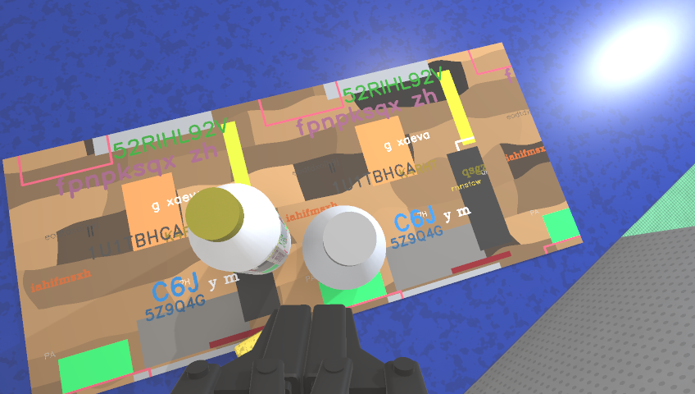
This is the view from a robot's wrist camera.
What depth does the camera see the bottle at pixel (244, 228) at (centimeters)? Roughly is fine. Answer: 24 centimeters
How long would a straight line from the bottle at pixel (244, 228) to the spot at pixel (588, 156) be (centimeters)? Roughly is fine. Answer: 39 centimeters
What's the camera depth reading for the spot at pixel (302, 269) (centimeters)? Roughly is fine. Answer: 39 centimeters
